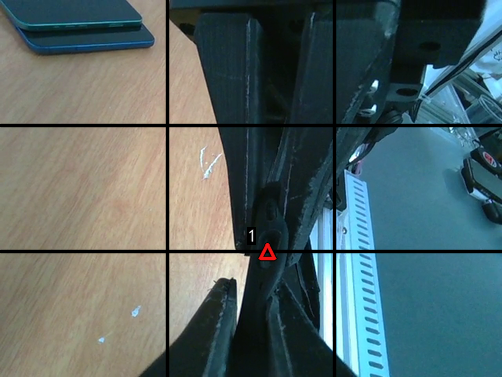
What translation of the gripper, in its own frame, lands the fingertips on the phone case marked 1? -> Looks like 0.5 cm right, 1.4 cm up and 0.4 cm forward.
